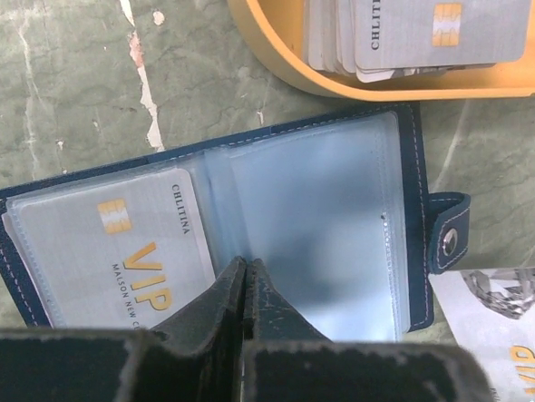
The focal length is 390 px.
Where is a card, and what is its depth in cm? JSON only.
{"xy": [119, 263], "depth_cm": 13.7}
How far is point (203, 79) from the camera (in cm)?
13.2
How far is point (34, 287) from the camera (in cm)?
13.6
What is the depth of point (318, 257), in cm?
14.8
